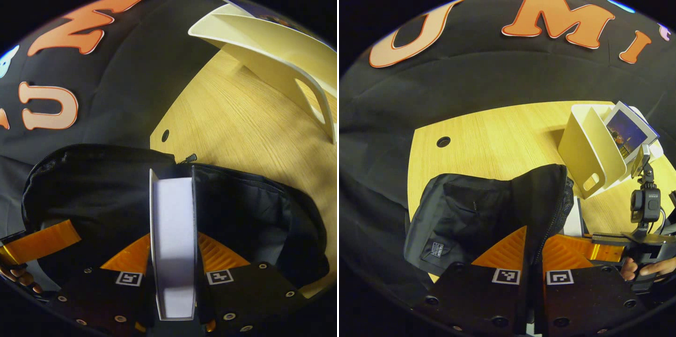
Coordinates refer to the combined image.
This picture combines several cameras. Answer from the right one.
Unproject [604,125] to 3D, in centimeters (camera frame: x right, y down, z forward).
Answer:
(25.5, -13.5, 32.5)

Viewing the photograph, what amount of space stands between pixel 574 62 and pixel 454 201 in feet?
2.259

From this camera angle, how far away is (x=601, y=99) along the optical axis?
68.5 centimetres

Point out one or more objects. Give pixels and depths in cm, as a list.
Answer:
- pale wood-grain table [495, 135]: 54.5 cm
- dark blue night-scene cover [628, 131]: 29.6 cm
- cream plastic bookshelf [591, 150]: 30.8 cm
- soft black fabric schoolbag [467, 219]: 32.0 cm

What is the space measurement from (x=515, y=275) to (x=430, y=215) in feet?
1.039

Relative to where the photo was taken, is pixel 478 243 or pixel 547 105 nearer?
pixel 478 243

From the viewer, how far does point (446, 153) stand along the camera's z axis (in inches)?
20.10

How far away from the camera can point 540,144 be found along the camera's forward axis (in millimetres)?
517

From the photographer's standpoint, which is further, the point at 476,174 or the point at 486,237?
the point at 476,174

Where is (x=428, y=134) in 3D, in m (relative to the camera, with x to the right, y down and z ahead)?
(-0.345, -0.165, 0.573)

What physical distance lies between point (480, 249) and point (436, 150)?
423 millimetres

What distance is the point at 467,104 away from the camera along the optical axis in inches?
21.80

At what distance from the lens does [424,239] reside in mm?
247

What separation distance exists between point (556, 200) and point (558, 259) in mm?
63

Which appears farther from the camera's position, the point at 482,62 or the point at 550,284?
the point at 482,62

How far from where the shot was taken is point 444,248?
0.241m

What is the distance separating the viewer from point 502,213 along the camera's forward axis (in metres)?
0.337

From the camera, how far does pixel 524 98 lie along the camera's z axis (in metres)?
0.609
